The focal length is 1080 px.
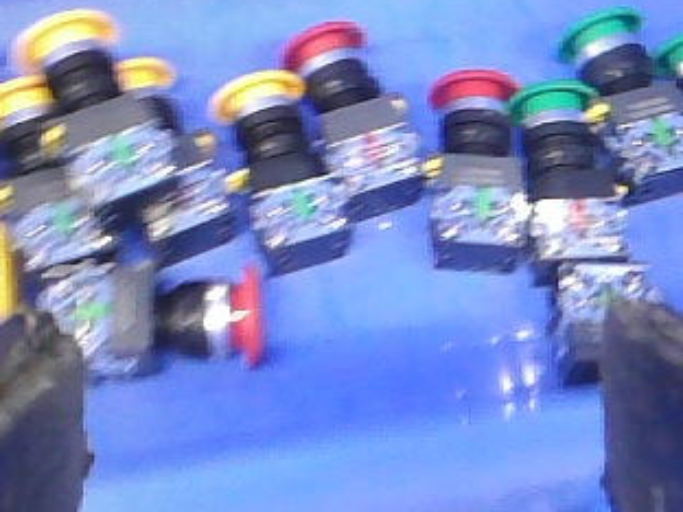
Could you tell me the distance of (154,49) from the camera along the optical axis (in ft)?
1.501

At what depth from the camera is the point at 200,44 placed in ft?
1.512

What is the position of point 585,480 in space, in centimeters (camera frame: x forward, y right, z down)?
(30.8, 6.7, 6.1)

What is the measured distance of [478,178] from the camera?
1.354ft

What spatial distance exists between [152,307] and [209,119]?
9.8 cm

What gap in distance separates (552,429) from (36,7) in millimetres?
318

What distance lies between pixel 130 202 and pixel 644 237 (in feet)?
0.674

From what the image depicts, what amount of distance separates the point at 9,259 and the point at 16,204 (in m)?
0.020

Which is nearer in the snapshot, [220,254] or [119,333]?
[119,333]

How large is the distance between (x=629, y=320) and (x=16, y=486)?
60 millimetres

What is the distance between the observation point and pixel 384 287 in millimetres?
424

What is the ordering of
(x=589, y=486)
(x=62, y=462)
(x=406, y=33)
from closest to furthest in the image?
(x=62, y=462), (x=589, y=486), (x=406, y=33)

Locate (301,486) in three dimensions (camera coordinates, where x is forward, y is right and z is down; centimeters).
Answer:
(23.1, -0.8, 4.7)

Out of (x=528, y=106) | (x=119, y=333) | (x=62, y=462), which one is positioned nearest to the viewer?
(x=62, y=462)

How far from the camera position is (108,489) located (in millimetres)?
226

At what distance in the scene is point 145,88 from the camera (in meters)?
0.417

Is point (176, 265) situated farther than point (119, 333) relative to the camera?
Yes

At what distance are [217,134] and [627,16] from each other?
0.178m

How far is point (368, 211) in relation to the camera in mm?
428

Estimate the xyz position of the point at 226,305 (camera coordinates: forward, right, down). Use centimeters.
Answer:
(38.4, -4.1, 1.7)

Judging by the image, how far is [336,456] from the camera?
234 mm

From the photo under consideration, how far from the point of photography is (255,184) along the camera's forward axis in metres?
0.405
